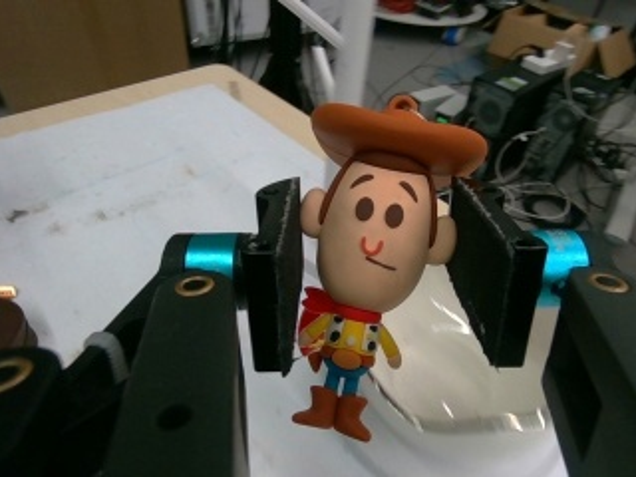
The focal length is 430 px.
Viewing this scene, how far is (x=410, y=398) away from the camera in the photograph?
278 millimetres

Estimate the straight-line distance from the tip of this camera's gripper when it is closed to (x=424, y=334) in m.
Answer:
0.212

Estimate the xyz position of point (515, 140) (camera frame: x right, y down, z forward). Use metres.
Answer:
(0.717, -0.357, 1.524)

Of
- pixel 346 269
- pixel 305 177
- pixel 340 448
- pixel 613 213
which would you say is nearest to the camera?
pixel 346 269

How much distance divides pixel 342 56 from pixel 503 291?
0.218m

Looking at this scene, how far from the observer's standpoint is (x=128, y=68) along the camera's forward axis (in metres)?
1.910

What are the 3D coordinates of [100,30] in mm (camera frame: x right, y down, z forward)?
(-862, -826, 1752)

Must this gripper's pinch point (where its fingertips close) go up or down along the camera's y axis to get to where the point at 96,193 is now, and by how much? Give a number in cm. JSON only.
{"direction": "up", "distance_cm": 5.0}

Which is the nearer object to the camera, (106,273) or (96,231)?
(106,273)

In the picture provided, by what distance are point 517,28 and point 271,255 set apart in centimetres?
262.8

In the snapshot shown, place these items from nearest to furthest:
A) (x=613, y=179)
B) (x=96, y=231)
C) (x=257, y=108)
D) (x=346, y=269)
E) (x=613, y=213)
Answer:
(x=346, y=269) → (x=96, y=231) → (x=257, y=108) → (x=613, y=213) → (x=613, y=179)

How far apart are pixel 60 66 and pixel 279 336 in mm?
2074

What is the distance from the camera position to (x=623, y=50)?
210.6 cm

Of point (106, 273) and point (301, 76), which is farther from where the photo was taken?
point (301, 76)

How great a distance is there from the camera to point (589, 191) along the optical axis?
158.8 cm

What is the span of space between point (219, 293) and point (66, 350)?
0.294 m

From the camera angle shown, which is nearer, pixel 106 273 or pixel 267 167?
pixel 106 273

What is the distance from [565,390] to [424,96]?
1.815 m

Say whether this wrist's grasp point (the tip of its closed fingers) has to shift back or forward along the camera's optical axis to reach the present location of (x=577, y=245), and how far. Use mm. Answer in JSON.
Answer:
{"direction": "back", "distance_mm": 28}

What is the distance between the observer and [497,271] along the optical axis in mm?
85

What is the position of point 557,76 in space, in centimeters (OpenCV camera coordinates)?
(84.2, -57.0, 146.5)

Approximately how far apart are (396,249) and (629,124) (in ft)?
8.049

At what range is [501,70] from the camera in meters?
1.470

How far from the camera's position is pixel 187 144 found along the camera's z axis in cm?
50.6

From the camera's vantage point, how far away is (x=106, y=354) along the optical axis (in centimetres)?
7.1

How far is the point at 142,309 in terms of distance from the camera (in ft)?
0.258

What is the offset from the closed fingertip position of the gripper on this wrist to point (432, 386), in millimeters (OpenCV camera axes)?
(61, 92, 172)
